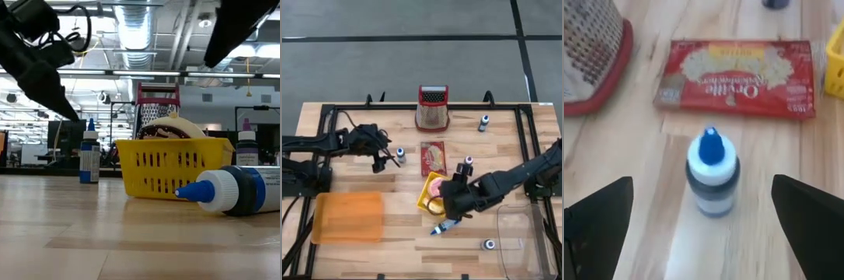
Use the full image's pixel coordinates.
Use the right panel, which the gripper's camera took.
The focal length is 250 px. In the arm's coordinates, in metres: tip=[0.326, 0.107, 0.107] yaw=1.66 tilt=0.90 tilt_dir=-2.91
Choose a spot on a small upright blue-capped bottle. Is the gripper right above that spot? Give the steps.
Small upright blue-capped bottle: pixel (710, 175)
Where the gripper would land: (720, 236)
Error right in the picture ≈ 0.000 m
Error up in the picture ≈ 0.016 m
Picture right, in the arm's axes = (cos(yaw), sin(yaw)) = (cos(1.66), sin(1.66)) = (-0.089, 0.996)
Picture up, in the arm's axes = (-sin(yaw), cos(yaw)) = (-0.996, -0.089)
Move = error right · picture right + error up · picture up = 0.000 · (-0.089, 0.996) + 0.016 · (-0.996, -0.089) = (-0.016, -0.001) m
New position = tip + move = (0.326, 0.107) + (-0.016, -0.001) = (0.310, 0.106) m
Distance to move = √((-0.016)² + (-0.001)²) = 0.016 m
Lined up (within 0.02 m)? 0.016 < 0.02, so yes
